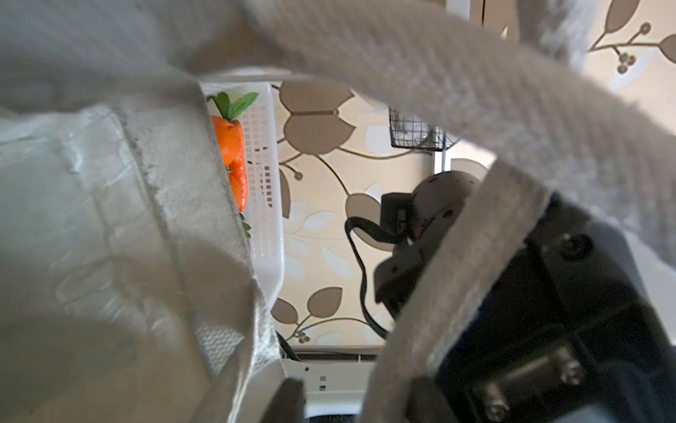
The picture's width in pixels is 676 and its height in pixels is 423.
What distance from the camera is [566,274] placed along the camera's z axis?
0.303 feet

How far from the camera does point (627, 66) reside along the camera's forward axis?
0.584 m

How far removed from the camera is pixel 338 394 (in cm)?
45.7

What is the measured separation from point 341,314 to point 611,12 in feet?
2.434

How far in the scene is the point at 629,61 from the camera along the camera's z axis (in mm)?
580

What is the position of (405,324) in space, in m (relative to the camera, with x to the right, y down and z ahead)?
(0.017, 0.025, 0.089)

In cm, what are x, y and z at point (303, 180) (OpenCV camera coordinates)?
(-6.5, -5.9, 72.4)

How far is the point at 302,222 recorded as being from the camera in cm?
76.2

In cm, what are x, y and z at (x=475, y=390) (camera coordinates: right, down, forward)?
(3.7, 4.4, 9.7)

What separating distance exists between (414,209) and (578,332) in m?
0.116

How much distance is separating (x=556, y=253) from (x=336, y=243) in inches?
27.03

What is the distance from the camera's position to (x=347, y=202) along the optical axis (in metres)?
0.733

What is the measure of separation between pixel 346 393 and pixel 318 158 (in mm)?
393

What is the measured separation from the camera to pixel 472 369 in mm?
100

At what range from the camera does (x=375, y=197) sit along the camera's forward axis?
28.41 inches

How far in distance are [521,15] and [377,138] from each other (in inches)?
24.24

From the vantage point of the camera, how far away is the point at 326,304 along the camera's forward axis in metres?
0.841
